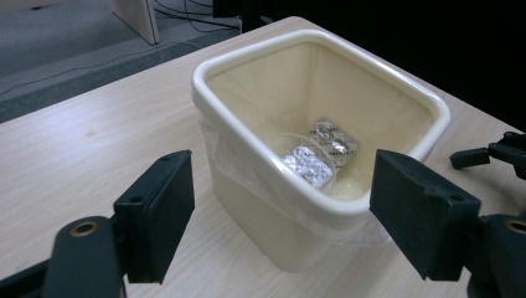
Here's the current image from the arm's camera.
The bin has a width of 21cm.
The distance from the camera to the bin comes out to 29cm.
